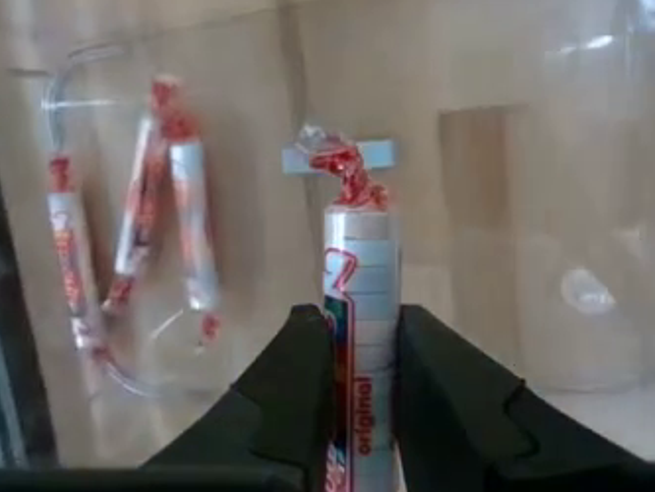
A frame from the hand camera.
[request] Can you estimate how far the point at (x=364, y=213) is from the thin pinkish stick candy near (x=353, y=284)?
[reply] approx. 11 mm
[request] Need depth of the point at (x=264, y=81) from the camera.
[reply] approx. 225 mm
[request] Camera-to-point at (x=61, y=109) range?
[reply] approx. 246 mm
[request] At what distance from the camera does the thin pinkish stick candy near (x=353, y=284) appear?
[reply] approx. 99 mm
